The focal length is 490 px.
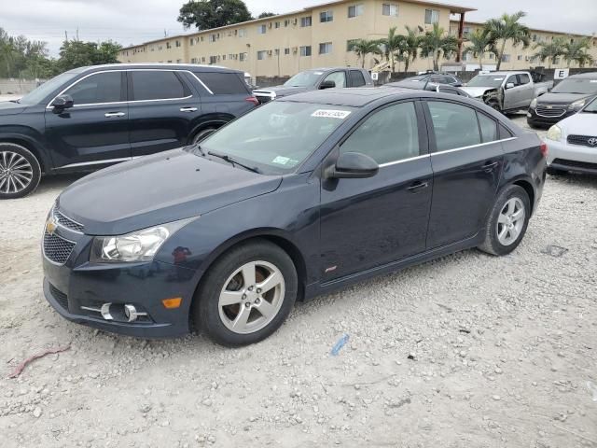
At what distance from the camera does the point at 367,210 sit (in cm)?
351

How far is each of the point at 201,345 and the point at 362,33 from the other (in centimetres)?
3895

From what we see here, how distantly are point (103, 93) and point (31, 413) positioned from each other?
221 inches

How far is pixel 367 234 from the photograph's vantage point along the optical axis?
357 cm

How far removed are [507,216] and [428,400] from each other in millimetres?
2515

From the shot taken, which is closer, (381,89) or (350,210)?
(350,210)

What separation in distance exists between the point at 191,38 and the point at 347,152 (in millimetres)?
62553

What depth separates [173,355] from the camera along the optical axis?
315cm

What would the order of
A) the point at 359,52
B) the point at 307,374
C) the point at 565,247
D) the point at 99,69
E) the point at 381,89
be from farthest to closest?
the point at 359,52 > the point at 99,69 > the point at 565,247 > the point at 381,89 > the point at 307,374

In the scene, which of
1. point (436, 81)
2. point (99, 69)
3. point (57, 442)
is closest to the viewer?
point (57, 442)

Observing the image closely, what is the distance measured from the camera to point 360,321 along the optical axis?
3.58 m

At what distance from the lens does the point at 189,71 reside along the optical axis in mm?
7973

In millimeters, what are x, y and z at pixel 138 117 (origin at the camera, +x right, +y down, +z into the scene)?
(-2396, -1599, 7320)

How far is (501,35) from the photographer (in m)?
37.2

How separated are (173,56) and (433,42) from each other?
1503 inches

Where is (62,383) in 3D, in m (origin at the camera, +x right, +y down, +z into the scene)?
(-1.39, 0.93, 2.87)

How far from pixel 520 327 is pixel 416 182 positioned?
1.29 meters

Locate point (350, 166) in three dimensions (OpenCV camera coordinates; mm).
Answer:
(342, -379, 3229)

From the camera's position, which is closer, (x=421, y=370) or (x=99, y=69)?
(x=421, y=370)

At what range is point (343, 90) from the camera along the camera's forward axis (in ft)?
14.1

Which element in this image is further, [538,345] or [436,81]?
[436,81]

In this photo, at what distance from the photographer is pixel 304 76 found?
12836 mm

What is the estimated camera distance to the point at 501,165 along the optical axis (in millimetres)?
4426
